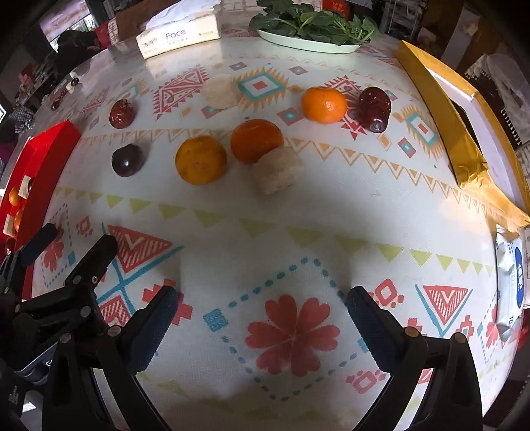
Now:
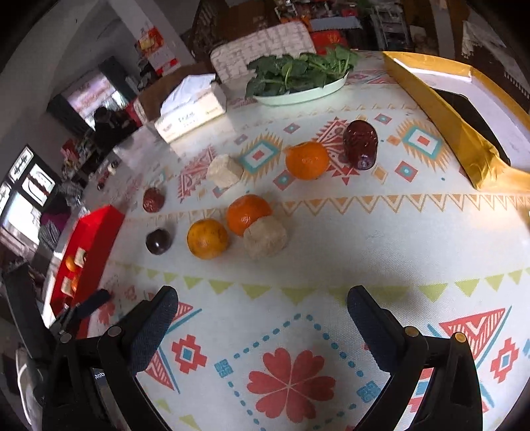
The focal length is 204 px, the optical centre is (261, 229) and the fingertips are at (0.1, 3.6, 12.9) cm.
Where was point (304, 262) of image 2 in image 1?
[313, 204]
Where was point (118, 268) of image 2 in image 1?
[68, 195]
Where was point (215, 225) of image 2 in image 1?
[216, 146]
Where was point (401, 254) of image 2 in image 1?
[399, 217]
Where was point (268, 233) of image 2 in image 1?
[293, 165]
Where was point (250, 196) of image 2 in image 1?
[266, 121]
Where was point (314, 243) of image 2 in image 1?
[323, 187]
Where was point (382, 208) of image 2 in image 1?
[386, 172]
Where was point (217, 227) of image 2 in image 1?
[218, 149]
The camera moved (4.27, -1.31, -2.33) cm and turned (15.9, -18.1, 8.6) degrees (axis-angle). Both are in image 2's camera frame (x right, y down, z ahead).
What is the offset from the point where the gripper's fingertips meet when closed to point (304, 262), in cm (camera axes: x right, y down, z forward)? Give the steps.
Match in image 1: (313, 204)
Lens distortion: small
Corrected for the turn = (313, 204) rotated by (-15.9, 18.1, -8.6) degrees = (390, 248)
Shift in x = 390 - 304 = 86 px
Pixels from centre = 390 - 261 = 129 px
Depth = (focal length * move right - pixels from centre * move ahead) / shift = (204 * 4.27 - 129 * (-2.33)) / 86 = (871.08 - (-300.57)) / 86 = 1171.65 / 86 = 13.6 cm
Right of the camera = (x - centre x) * depth / focal length = (304 - 261) * 13.6 / 204 = 2.9 cm
Down from the camera = (y - centre y) * depth / focal length = (262 - 229) * 13.6 / 204 = 2.2 cm
Offset = (right, down, depth) - fingertips = (2.9, 2.2, 13.6) - (0.1, 3.6, 12.9) = (2.8, -1.4, 0.7) cm
Would the fingertips close on that exact spot? maybe
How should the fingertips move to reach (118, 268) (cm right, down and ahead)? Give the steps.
Match in image 1: (68, 195)
Lens distortion: too large to triangulate
Depth ~ 22.9 cm
Right of the camera ~ -20.1 cm
Down from the camera ~ 5.4 cm
Offset = (right, down, depth) - fingertips = (-20.1, 5.4, 22.9) - (0.1, 3.6, 12.9) = (-20.2, 1.8, 10.0) cm
Would the fingertips close on that exact spot? no
